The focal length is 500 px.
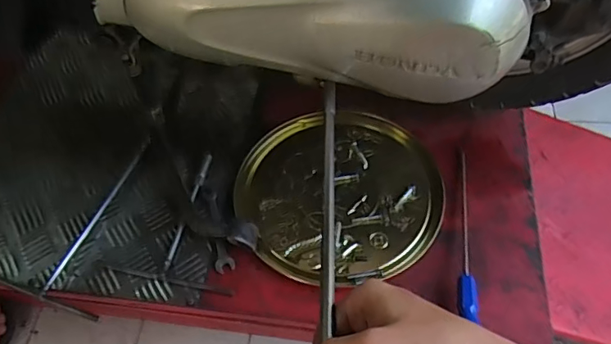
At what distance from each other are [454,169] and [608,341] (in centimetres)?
35.0

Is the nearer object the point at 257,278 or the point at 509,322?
the point at 509,322

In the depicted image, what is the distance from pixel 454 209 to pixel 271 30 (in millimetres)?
335

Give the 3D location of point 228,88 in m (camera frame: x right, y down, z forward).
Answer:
(-0.121, -0.131, 0.794)

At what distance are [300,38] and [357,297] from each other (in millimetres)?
227

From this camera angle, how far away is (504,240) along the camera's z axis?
2.001ft

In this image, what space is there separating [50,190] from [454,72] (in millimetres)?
555

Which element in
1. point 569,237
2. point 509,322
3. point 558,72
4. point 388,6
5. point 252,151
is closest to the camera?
point 388,6

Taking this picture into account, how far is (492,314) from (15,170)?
66.2 centimetres

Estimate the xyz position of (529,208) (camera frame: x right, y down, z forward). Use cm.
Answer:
(28.1, 4.6, 63.2)

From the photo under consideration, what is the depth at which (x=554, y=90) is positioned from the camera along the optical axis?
2.017 feet

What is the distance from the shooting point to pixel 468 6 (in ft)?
1.268

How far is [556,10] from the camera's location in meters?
0.465

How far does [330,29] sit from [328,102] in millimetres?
81

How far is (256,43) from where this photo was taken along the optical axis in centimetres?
44.7

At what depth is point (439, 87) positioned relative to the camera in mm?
432

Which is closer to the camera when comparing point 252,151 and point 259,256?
point 259,256

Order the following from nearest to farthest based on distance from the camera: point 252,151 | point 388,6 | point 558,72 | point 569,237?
point 388,6 < point 558,72 < point 252,151 < point 569,237

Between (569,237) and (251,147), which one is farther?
(569,237)

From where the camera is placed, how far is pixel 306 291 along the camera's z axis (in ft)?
1.909

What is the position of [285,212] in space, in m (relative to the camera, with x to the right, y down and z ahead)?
(-0.026, 0.052, 0.643)

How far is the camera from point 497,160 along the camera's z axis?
676 mm

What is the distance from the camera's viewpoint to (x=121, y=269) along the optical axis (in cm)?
61.2
